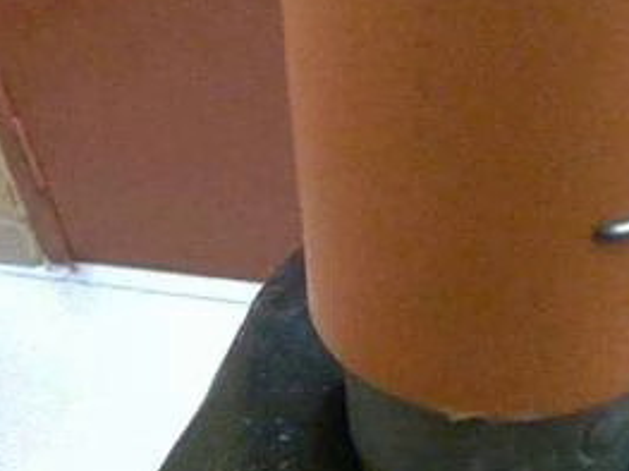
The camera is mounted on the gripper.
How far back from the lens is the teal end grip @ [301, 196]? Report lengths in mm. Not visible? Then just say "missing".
missing

What's the camera depth reading for the spot at pixel [17, 187]? Report lengths in mm.
1225 mm

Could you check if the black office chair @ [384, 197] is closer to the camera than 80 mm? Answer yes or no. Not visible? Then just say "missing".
missing

